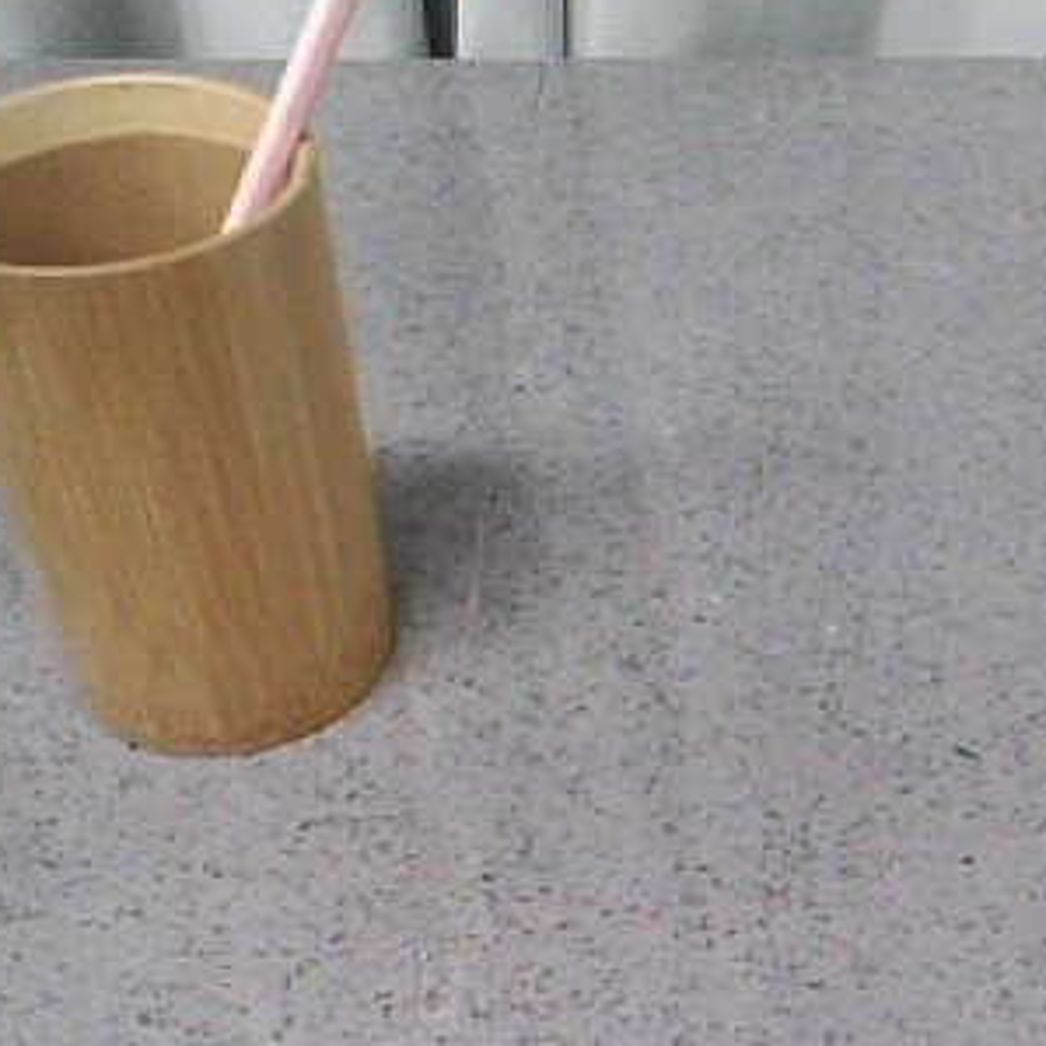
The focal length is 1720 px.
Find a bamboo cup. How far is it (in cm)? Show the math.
Pixel: (173, 442)
Edges: (60, 85), (316, 725)
Size in pixels = √((316 - 60)² + (725 - 85)²) = 689 px
Real size ≈ 14.5 cm
Depth = focal length × real size / size in pixels = 1720 × 14.5 / 689 = 36.2 cm
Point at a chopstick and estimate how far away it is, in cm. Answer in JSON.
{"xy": [299, 89], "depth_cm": 33.6}
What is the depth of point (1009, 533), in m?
0.461
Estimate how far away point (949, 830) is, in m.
0.389
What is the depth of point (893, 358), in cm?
51.6
